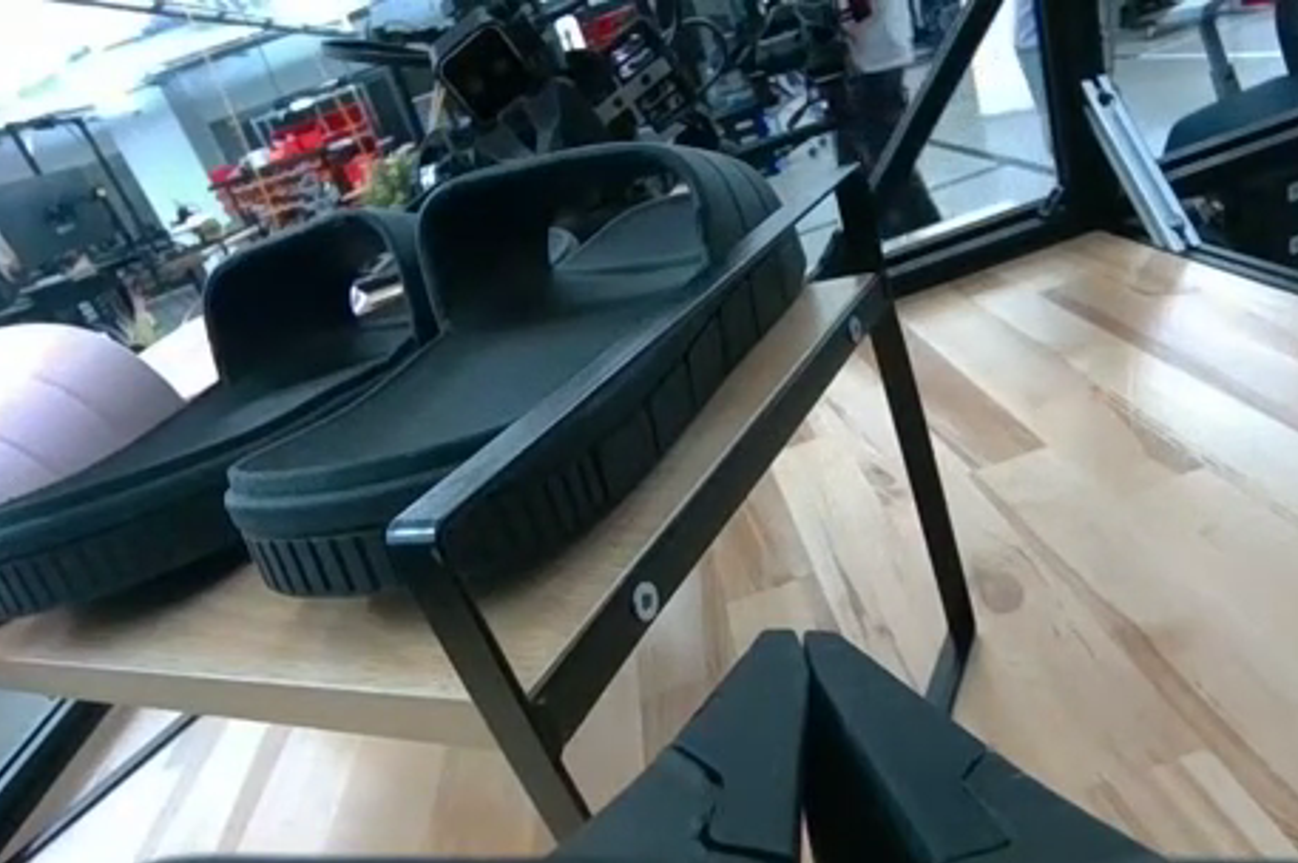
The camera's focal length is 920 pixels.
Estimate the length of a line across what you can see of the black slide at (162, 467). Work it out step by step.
Physical size ≈ 14.8 cm
Opposite edges: (5, 617), (413, 230)
Size in pixels = sqrt((413 - 5)^2 + (617 - 230)^2) = 562 px
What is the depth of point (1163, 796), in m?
0.266
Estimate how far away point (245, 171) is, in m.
4.256
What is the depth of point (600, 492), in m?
0.178
